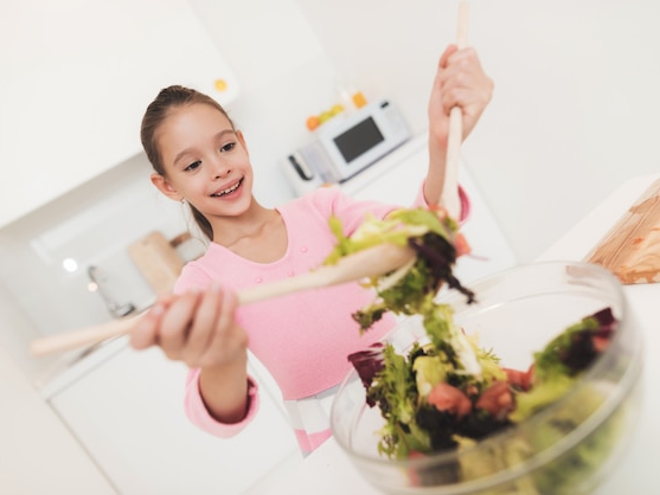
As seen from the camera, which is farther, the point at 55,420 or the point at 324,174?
the point at 324,174

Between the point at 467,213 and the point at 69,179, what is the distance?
1538mm

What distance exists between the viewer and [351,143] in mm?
2192

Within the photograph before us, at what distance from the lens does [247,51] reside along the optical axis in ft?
8.05

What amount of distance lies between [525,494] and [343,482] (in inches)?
10.1

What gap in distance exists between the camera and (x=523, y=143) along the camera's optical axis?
2.00m

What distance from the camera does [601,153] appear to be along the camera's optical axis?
1780 millimetres

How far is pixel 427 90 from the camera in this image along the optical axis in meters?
2.16

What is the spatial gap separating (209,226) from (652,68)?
1.25 meters

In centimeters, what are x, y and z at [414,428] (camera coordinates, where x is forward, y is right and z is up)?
(46, 7, -14)

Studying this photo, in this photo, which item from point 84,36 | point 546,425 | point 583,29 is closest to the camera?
point 546,425

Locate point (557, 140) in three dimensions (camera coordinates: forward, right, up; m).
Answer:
(1.88, 0.72, 0.34)

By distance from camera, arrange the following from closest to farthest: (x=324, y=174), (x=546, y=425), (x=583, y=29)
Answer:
(x=546, y=425), (x=583, y=29), (x=324, y=174)

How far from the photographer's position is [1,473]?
1.36 metres

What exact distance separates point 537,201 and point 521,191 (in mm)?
66

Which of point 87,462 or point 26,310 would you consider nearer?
point 87,462

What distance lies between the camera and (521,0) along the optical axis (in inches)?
69.1

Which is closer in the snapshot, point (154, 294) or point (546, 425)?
point (546, 425)

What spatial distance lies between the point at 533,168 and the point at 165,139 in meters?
1.45

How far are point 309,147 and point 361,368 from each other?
5.83 ft

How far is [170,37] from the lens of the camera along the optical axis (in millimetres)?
2032

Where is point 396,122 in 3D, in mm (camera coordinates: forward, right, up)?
(2239, 251, 474)

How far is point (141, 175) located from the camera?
2.29m
